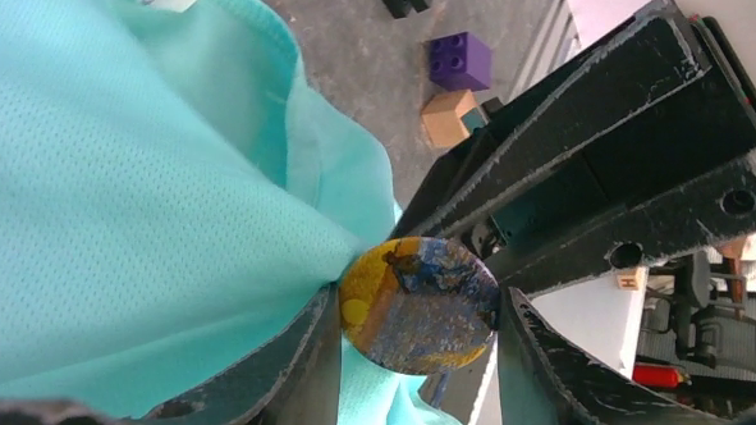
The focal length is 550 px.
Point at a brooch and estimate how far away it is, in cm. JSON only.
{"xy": [420, 306], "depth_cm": 13.6}
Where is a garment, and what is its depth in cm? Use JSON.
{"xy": [72, 174], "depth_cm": 13.3}
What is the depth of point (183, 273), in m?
0.141
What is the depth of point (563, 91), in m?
0.157
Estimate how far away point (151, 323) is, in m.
0.140
